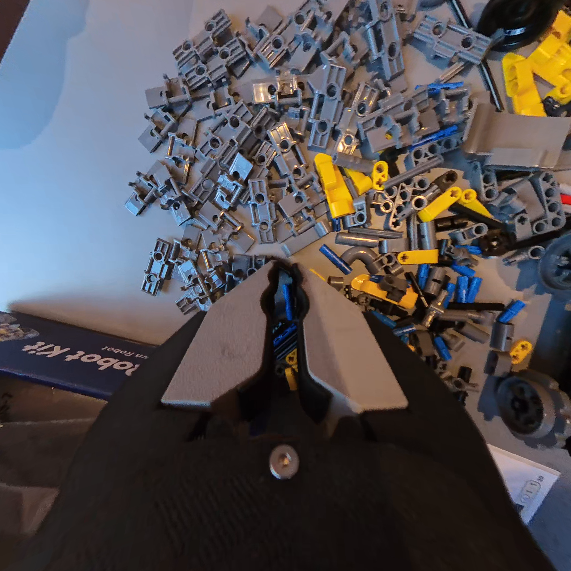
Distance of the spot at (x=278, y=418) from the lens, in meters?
Roughly 0.178 m from the viewpoint.
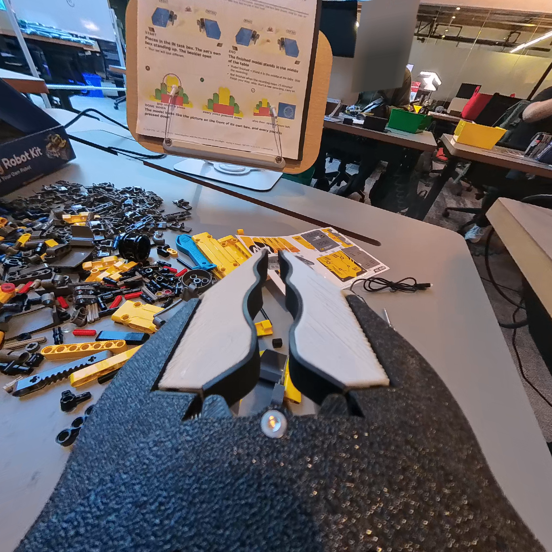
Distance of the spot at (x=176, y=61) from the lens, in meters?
Roughly 0.384 m from the viewpoint.
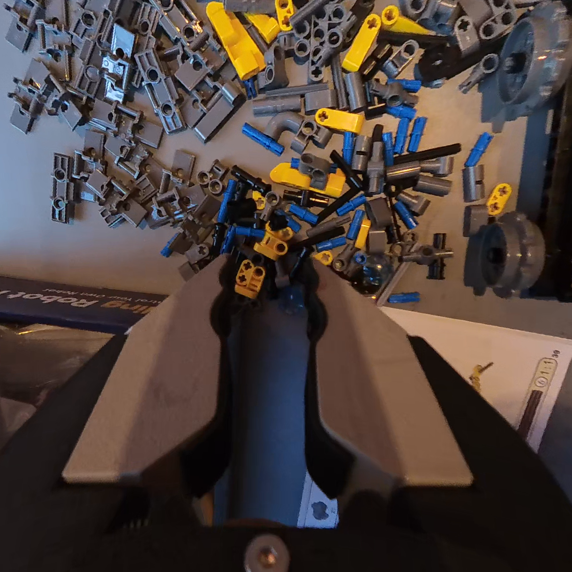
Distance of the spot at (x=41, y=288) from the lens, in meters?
Roughly 0.216 m from the viewpoint.
